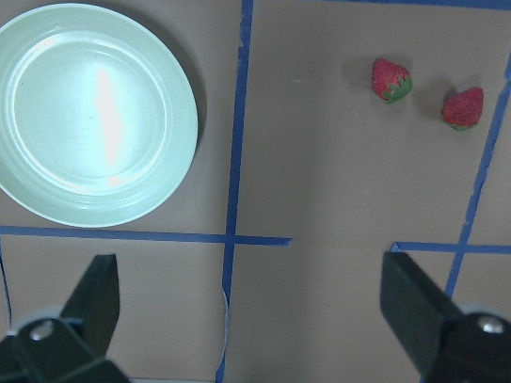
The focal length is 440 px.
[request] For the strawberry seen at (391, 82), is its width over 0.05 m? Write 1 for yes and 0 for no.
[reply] 0
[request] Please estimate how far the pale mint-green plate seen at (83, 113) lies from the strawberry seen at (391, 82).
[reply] 0.268 m
